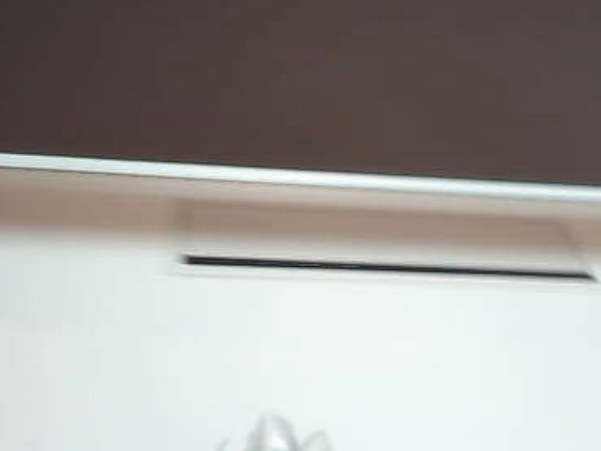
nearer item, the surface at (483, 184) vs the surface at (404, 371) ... surface at (404, 371)
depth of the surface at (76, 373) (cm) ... 52
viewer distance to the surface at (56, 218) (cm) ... 66
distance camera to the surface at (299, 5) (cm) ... 63
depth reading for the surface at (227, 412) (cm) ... 50
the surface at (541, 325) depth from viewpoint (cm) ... 62
